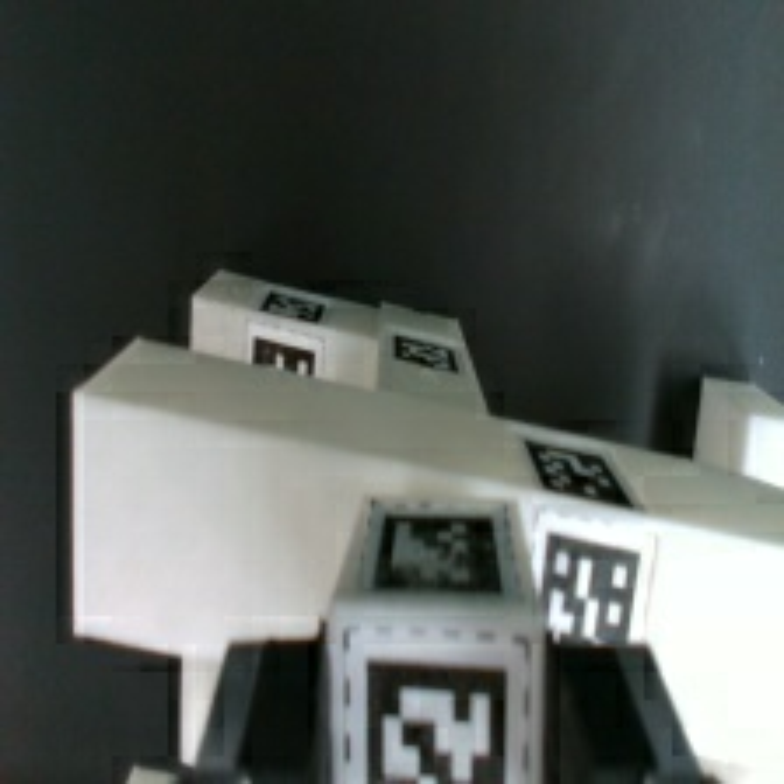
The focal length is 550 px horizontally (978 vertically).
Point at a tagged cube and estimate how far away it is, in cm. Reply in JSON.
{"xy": [435, 631], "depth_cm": 7.5}
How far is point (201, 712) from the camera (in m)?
0.197
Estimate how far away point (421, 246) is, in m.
0.205
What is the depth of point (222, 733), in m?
0.070
